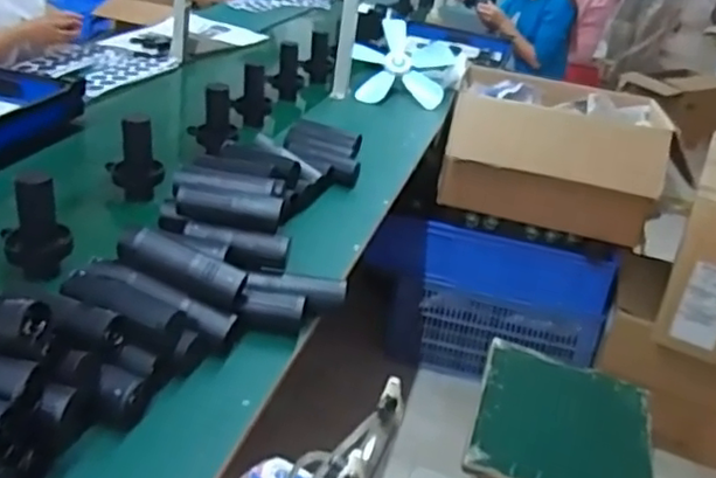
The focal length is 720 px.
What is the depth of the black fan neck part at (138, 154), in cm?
140.5
